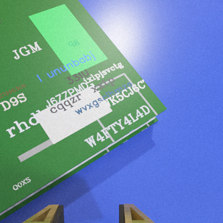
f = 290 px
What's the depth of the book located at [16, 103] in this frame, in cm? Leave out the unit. 14.1
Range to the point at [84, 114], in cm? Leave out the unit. 14.5
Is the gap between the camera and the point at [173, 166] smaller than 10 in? Yes
